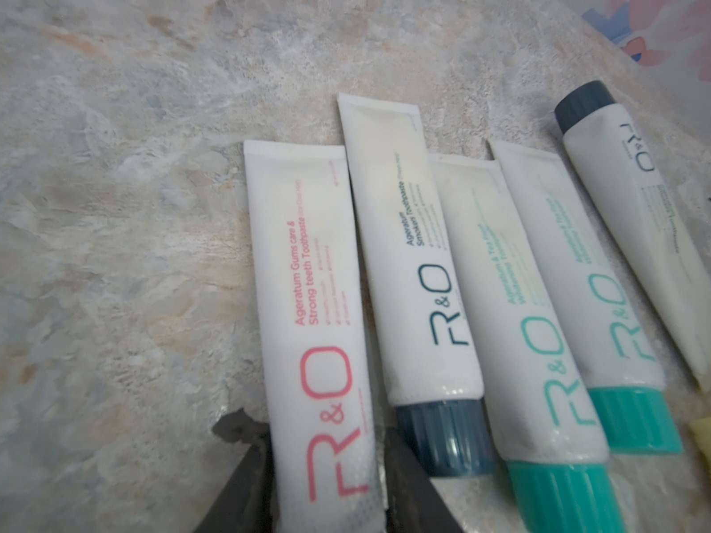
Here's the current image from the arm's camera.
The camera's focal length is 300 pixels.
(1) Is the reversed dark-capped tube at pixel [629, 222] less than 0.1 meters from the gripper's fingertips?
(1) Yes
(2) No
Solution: 2
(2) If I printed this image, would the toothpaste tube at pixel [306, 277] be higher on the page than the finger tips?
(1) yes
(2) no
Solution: 1
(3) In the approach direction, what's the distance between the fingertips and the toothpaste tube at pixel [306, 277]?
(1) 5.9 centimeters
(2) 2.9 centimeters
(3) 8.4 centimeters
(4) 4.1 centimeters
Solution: 2
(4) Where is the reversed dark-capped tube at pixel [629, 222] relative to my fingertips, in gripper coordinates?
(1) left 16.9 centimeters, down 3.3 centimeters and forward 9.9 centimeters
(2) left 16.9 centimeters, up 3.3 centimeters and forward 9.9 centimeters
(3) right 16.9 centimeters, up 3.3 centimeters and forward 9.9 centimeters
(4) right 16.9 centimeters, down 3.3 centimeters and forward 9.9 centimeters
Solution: 3
